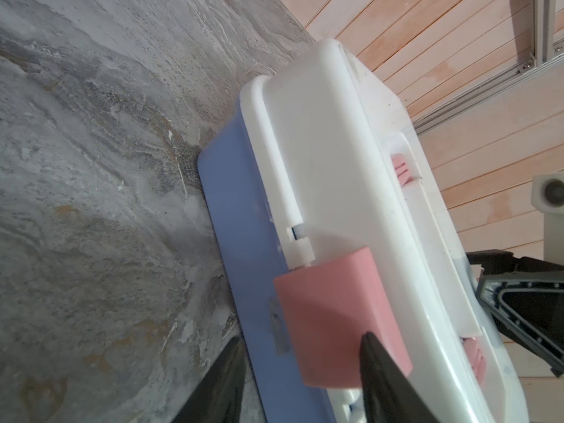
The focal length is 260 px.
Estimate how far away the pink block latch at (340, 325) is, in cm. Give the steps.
Physical size ≈ 4.3 cm
Opposite edges: (291, 341), (391, 309)
Apparent size = √((391 − 291)² + (341 − 309)²) = 105 px
Depth = focal length × physical size / apparent size = 260 × 4.3 / 105 = 10.6 cm
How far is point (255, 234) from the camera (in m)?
0.157
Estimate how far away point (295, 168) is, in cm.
13.4
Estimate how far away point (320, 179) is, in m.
0.127
